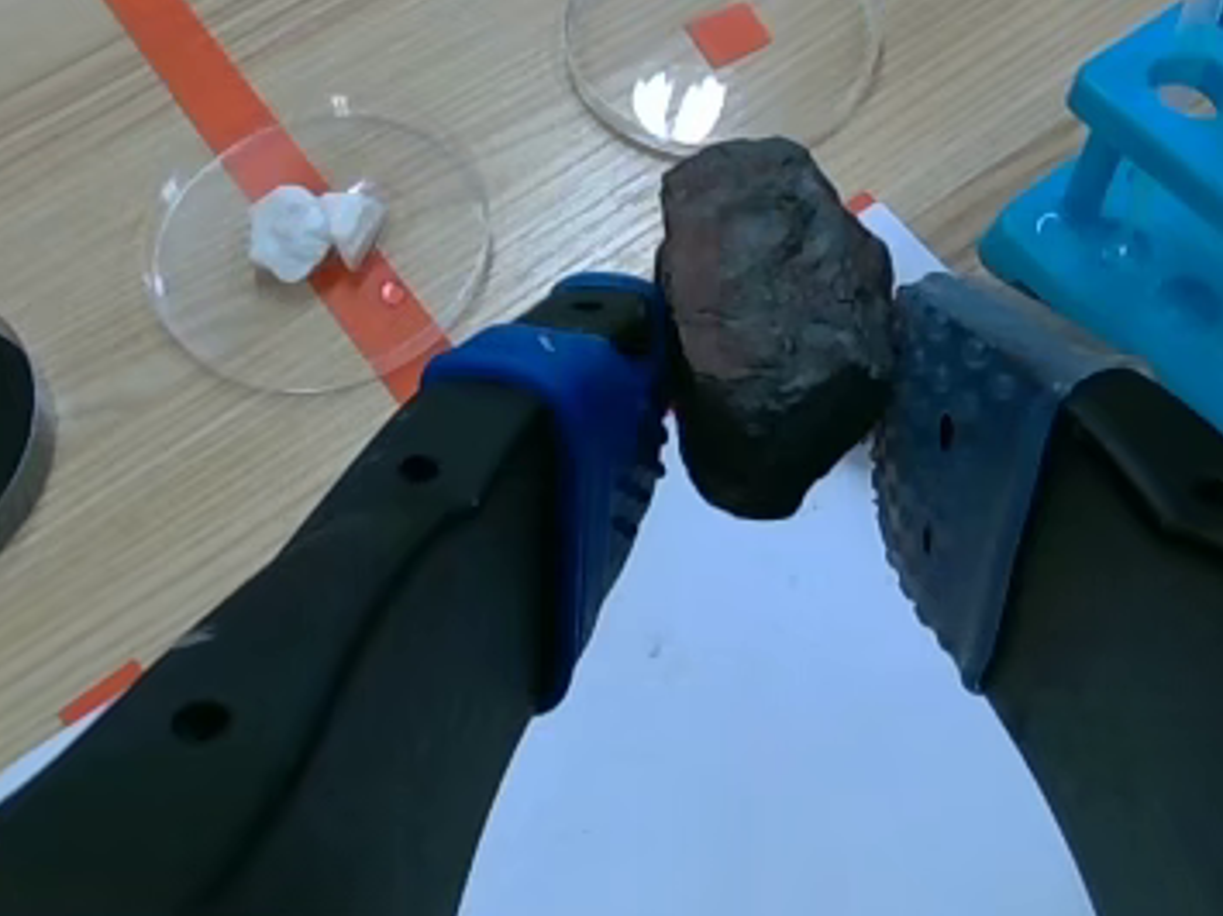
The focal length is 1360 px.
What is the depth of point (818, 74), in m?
0.386
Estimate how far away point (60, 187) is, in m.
0.376
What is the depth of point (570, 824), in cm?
28.0
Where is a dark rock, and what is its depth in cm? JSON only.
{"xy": [773, 284], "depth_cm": 14.2}
